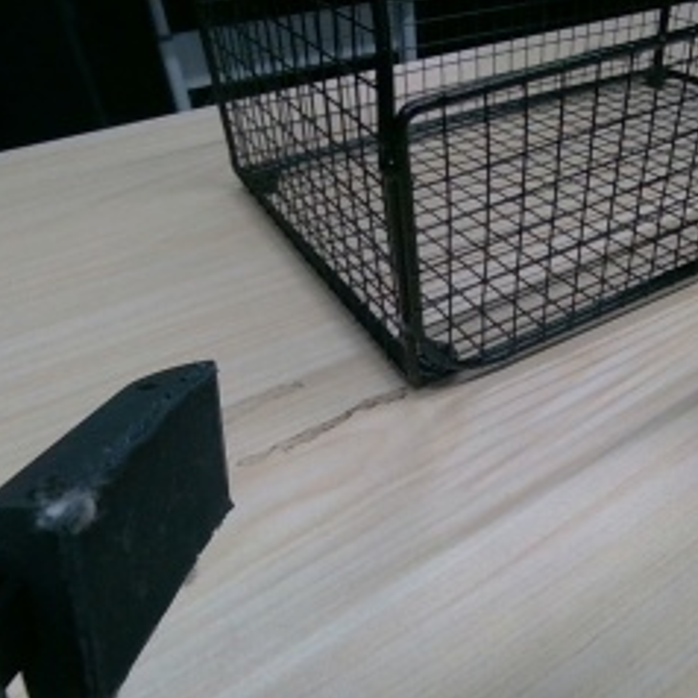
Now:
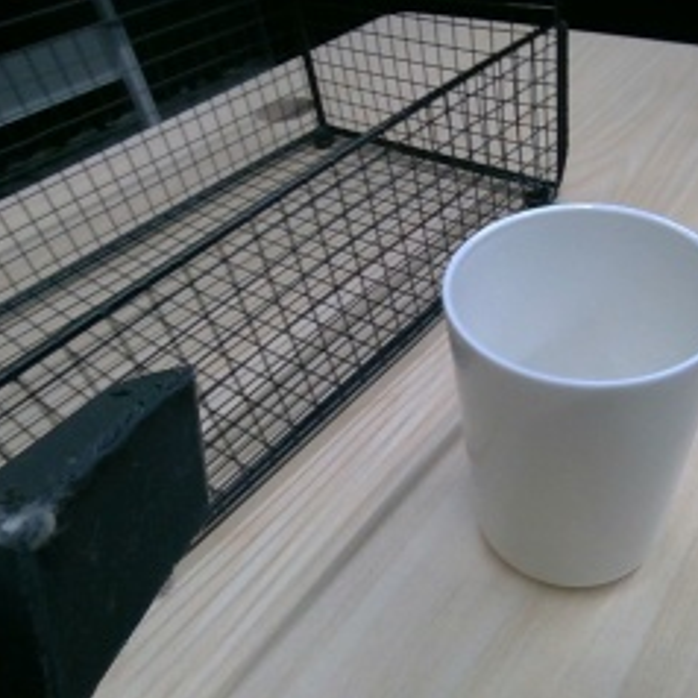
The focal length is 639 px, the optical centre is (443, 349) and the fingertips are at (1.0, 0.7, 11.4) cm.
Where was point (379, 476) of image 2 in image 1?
out of view
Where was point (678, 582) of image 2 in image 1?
out of view
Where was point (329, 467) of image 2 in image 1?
[667, 329]
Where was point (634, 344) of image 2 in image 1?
out of view
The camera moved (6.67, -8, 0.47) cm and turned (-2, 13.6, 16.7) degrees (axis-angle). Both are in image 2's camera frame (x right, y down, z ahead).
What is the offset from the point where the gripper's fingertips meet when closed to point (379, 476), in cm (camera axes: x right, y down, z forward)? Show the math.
In image 1: out of view, so can't triangulate
Depth by eye: about 24.5 cm
Right of the camera = (x - centre x) * depth / focal length = (379 - 443) * 24.5 / 639 = -2.5 cm
Down from the camera = (y - centre y) * depth / focal length = (476 - 349) * 24.5 / 639 = 4.9 cm
Offset = (right, down, depth) - fingertips = (-2.5, 4.9, 24.5) - (1.0, 0.7, 11.4) = (-3.5, 4.2, 13.1) cm
Between the fingers? no
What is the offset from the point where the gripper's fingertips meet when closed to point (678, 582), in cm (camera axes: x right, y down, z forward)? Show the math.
In image 1: out of view, so can't triangulate
Depth by eye: about 20.4 cm
Right of the camera = (x - centre x) * depth / focal length = (678 - 443) * 20.4 / 639 = 7.5 cm
Down from the camera = (y - centre y) * depth / focal length = (582 - 349) * 20.4 / 639 = 7.4 cm
Offset = (right, down, depth) - fingertips = (7.5, 7.4, 20.4) - (1.0, 0.7, 11.4) = (6.5, 6.7, 9.0) cm
Between the fingers? no
